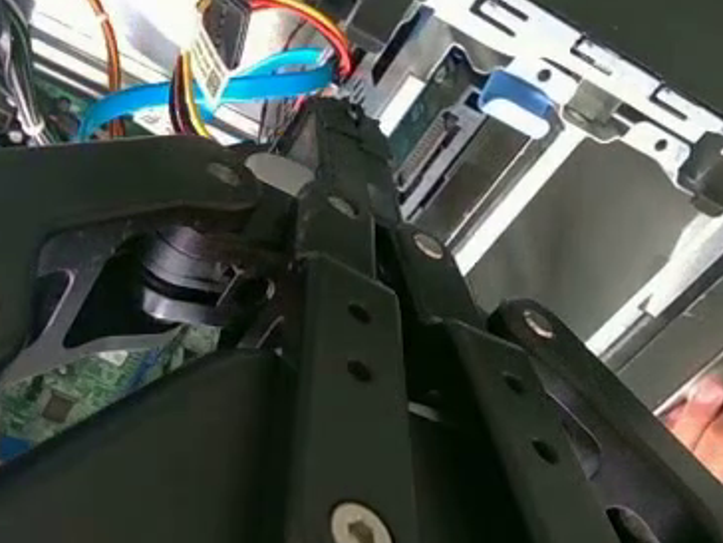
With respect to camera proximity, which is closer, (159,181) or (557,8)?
(159,181)

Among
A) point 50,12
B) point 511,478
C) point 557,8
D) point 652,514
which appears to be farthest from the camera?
point 50,12

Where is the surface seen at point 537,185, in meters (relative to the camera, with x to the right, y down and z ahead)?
(0.044, -0.022, 0.205)

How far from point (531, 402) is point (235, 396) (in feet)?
0.118

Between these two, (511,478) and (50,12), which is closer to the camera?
(511,478)

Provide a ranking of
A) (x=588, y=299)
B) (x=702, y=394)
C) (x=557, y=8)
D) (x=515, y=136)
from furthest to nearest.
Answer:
1. (x=702, y=394)
2. (x=588, y=299)
3. (x=515, y=136)
4. (x=557, y=8)

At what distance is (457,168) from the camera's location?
20.2 cm

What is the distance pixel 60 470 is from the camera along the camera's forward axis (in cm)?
6.3

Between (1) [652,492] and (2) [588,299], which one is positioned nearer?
(1) [652,492]

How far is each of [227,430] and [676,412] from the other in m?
0.456

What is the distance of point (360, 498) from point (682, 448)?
0.060m

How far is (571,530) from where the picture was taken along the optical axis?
3.10 inches

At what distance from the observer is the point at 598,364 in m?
0.122

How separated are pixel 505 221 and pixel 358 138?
7.3 centimetres

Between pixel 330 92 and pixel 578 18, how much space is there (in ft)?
0.361

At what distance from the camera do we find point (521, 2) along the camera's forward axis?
0.160m

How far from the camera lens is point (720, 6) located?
0.159 m

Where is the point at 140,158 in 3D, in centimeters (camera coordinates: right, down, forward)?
(-2.9, -1.5, 10.2)

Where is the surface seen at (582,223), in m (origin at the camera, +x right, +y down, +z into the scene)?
(0.077, -0.017, 0.284)

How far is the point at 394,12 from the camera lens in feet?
0.523

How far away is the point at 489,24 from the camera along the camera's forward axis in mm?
163

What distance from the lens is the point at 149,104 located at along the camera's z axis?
22.3cm

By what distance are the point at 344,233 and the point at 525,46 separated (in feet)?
0.252
